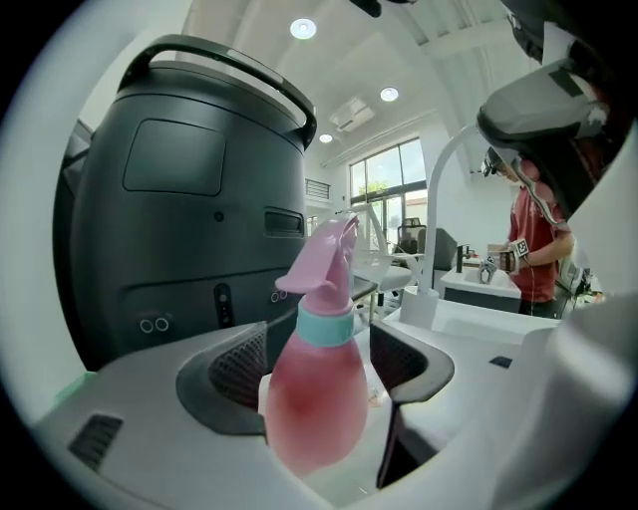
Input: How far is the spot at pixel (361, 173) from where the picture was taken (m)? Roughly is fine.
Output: 5.81 m
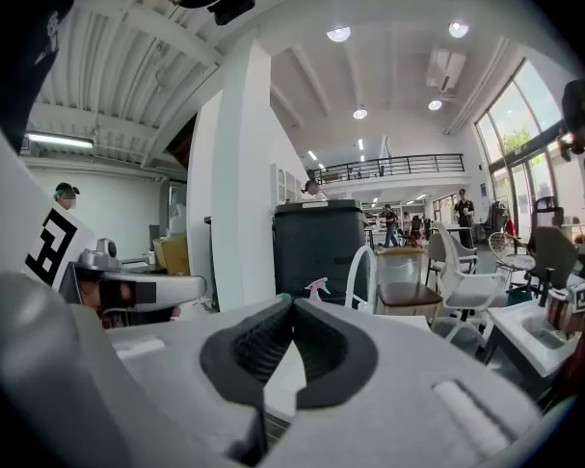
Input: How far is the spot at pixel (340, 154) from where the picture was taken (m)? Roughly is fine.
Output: 5.77 m
